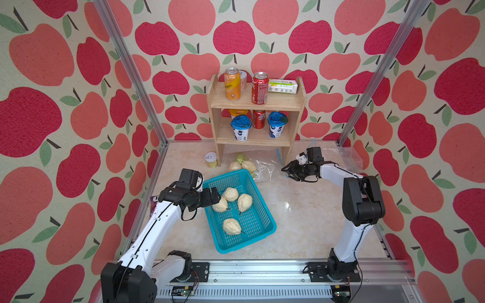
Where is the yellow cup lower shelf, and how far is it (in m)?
(233, 113), 0.932 m
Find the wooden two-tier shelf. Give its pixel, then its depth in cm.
(259, 138), 95.5 cm
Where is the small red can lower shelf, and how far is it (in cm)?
(258, 117), 92.2 cm
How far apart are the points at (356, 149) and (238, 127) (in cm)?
70.1
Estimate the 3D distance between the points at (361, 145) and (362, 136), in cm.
5.5
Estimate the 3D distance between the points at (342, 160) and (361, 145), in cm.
14.3
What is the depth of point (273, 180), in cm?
101.6
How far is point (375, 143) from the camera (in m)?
0.95
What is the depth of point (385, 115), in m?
0.89
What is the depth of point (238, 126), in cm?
87.8
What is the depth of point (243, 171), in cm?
95.3
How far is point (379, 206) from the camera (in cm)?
52.7
